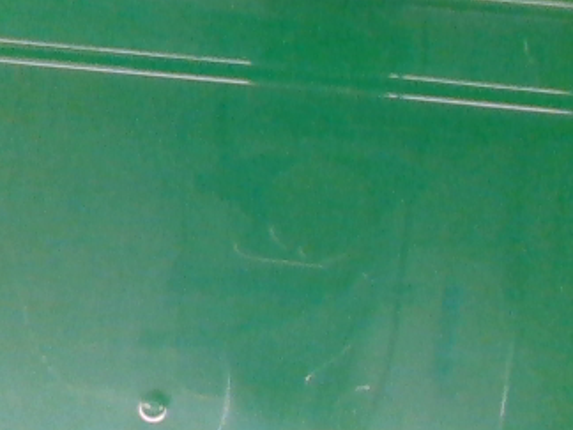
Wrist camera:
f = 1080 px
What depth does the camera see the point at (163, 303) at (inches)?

I'd estimate 14.9 inches.

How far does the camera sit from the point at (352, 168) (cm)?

Looks like 36.9 centimeters.

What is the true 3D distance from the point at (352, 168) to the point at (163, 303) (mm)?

81 millimeters

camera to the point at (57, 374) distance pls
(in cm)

Depth: 38.2 centimeters.

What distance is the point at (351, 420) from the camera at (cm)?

38.1 centimeters.

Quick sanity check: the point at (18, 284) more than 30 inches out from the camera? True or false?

False

